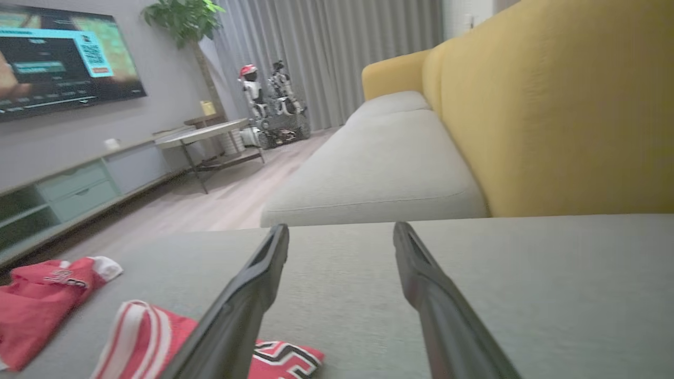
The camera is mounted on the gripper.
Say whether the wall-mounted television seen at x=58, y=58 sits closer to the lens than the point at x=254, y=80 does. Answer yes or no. yes
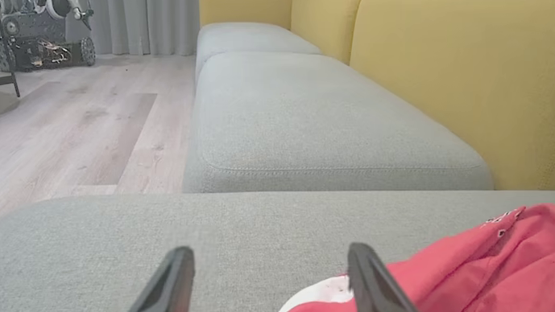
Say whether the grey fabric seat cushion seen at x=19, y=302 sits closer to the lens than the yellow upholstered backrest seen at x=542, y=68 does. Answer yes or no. yes
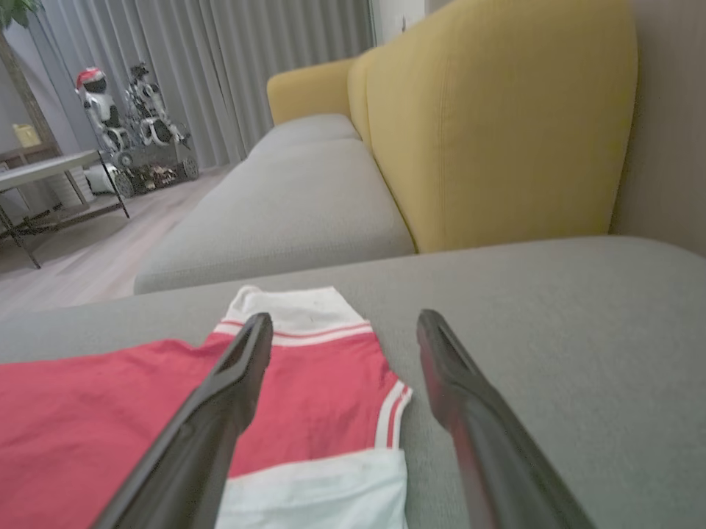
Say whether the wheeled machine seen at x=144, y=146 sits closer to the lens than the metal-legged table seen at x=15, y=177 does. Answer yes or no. no
